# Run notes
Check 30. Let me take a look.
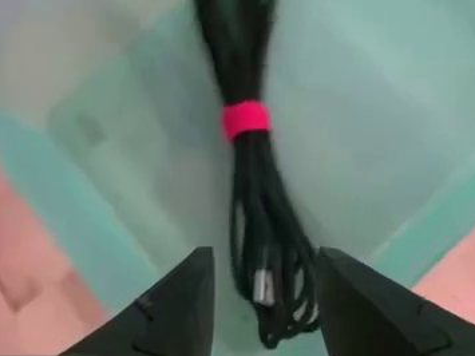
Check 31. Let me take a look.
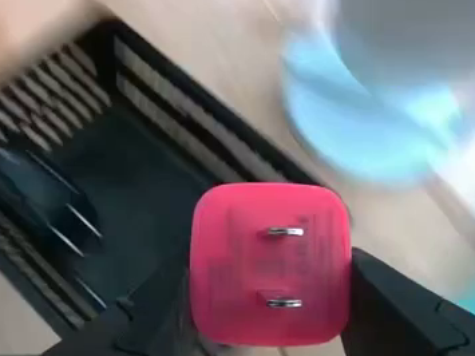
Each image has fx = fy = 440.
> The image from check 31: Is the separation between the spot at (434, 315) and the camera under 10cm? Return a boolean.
true
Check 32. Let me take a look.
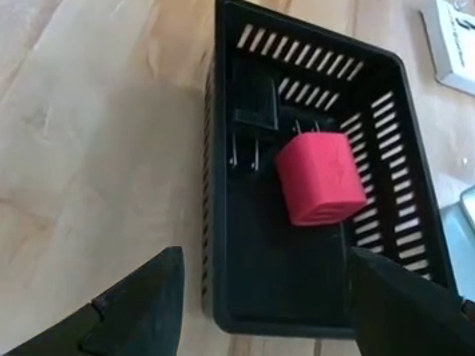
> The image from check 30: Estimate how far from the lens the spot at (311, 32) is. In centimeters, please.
22.6cm
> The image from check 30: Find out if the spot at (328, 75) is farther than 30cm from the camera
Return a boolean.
false
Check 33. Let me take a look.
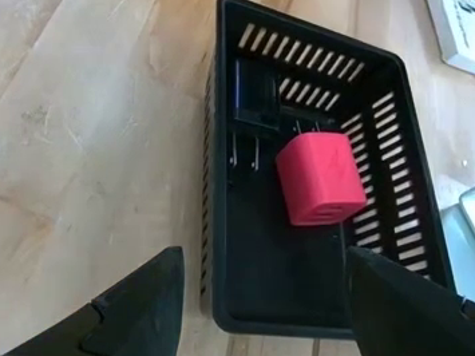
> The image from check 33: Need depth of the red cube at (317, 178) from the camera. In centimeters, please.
21.2cm
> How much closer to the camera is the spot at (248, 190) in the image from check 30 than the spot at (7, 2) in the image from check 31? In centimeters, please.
9.4cm
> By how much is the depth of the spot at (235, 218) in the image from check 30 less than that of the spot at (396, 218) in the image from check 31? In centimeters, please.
5.4cm
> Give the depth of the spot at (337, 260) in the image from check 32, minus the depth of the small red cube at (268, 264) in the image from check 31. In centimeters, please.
14.3cm
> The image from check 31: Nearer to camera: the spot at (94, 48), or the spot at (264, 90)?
the spot at (94, 48)
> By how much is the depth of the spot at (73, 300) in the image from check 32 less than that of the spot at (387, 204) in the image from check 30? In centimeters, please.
3.3cm
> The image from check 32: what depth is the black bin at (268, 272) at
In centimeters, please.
21.2cm
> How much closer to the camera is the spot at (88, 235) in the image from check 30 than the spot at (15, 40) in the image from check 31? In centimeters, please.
5.2cm
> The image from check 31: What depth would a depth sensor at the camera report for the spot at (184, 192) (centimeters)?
23.1cm
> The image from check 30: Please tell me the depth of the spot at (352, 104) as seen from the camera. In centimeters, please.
21.6cm
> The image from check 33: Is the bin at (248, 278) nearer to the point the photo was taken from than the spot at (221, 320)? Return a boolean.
false
